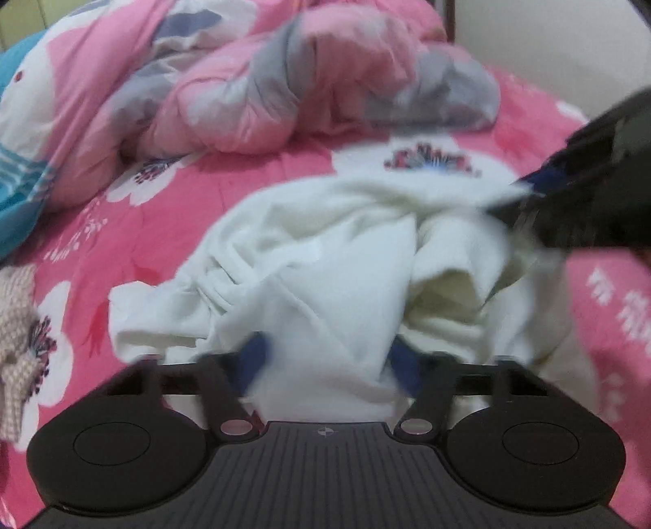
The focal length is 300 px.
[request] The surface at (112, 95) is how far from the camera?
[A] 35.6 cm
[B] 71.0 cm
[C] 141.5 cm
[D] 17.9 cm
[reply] [A]
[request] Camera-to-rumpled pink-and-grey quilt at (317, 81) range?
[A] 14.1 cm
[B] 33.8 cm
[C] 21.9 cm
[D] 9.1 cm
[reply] [B]
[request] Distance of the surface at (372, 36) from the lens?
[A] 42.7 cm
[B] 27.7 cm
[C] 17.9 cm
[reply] [B]
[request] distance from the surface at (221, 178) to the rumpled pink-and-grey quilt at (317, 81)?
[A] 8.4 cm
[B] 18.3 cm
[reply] [B]
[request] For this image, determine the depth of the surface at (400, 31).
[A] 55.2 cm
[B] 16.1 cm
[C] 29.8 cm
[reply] [C]
